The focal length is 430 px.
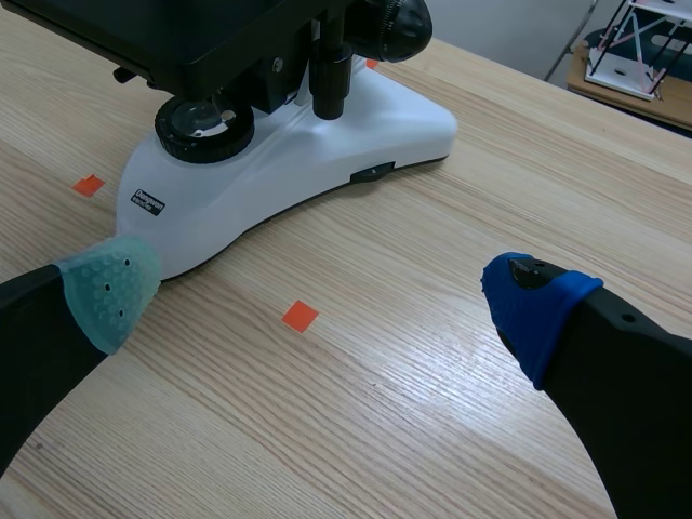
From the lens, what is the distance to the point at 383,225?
1.156 feet

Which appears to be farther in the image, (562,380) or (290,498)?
(290,498)

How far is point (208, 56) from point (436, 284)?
22.8cm

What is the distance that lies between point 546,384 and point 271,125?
258 millimetres

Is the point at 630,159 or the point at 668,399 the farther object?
the point at 630,159

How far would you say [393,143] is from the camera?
348mm

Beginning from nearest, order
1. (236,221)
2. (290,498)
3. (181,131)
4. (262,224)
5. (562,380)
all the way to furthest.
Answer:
(562,380)
(290,498)
(181,131)
(236,221)
(262,224)

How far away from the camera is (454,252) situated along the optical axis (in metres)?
0.344

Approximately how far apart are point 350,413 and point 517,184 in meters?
0.258

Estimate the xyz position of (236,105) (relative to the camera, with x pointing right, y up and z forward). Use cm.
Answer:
(-7.9, 10.3, 28.5)

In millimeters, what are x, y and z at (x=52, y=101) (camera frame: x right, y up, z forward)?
(-287, 149, 398)

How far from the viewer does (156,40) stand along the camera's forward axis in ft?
0.532

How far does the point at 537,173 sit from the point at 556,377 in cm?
35.2

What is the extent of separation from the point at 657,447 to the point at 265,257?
285mm

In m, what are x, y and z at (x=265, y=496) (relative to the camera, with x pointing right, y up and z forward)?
(-0.050, -0.138, 0.241)

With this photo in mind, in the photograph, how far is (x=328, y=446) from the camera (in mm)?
259

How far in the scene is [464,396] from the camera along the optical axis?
282 millimetres

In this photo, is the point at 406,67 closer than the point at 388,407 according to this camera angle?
No

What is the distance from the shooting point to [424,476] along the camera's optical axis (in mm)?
255

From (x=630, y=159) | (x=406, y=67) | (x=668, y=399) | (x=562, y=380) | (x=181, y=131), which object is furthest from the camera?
(x=406, y=67)

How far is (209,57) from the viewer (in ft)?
0.524

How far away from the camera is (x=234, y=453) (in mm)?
252

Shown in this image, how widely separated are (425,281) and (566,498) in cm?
16.5
